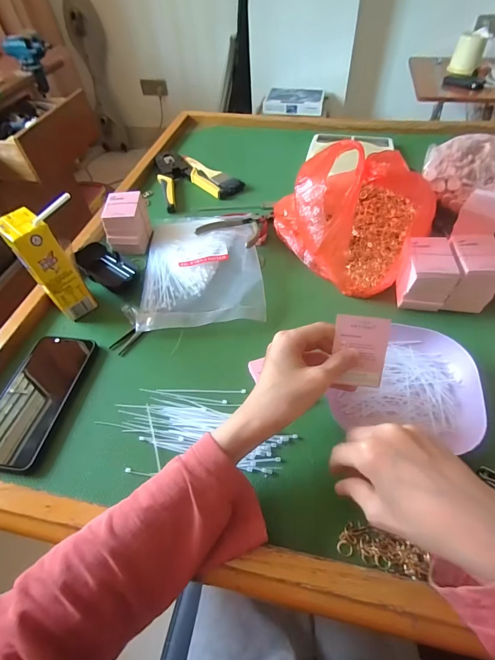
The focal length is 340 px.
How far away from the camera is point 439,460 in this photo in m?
0.223

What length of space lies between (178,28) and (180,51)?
94 mm

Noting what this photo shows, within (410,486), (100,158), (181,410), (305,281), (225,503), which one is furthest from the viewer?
(100,158)

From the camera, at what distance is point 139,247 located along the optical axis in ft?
1.690

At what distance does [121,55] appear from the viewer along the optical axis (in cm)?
183.6

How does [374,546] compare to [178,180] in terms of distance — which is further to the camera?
[178,180]

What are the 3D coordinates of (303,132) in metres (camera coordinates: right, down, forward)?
(0.119, -0.418, 0.729)

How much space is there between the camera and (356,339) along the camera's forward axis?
1.017 ft

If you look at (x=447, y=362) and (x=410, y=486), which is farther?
(x=447, y=362)

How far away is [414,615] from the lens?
241 mm

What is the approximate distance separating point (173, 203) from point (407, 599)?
1.930 feet

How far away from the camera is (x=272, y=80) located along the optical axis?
1.682 metres

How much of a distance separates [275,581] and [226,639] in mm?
170

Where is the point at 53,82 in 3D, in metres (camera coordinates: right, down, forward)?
(-1.007, -1.284, 1.782)

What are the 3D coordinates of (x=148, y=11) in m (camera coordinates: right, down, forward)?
(-0.491, -1.572, 1.698)

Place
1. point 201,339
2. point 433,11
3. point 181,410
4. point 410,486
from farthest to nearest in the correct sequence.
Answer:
1. point 433,11
2. point 201,339
3. point 181,410
4. point 410,486

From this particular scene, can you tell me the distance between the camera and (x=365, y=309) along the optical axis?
1.457ft

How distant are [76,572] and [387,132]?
2.814ft

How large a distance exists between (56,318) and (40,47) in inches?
44.82

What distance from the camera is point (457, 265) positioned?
38.7cm

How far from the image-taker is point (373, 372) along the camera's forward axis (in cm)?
31.2

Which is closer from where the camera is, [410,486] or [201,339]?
[410,486]

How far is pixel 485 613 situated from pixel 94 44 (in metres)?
2.479
